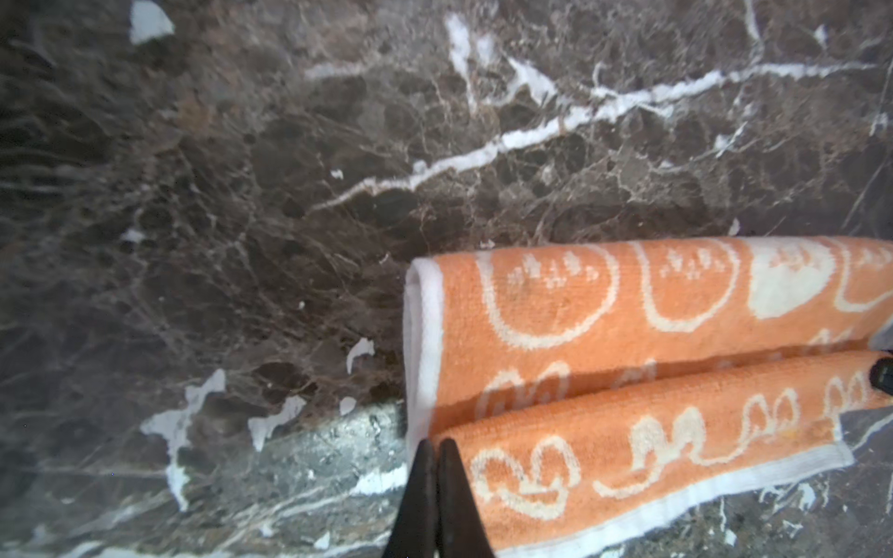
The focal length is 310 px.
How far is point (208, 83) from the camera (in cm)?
8.6
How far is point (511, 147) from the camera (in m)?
0.11
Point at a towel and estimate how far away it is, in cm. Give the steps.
Location: (634, 380)
Opposite edges: (646, 241), (657, 526)
Span in the image = sqrt((657 - 646)**2 + (526 - 241)**2) = 285 px
Physical span ~ 11.8 cm
Distance = focal length * physical span / span in the image = 310 * 11.8 / 285 = 12.8 cm
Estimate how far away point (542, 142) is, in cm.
11.5
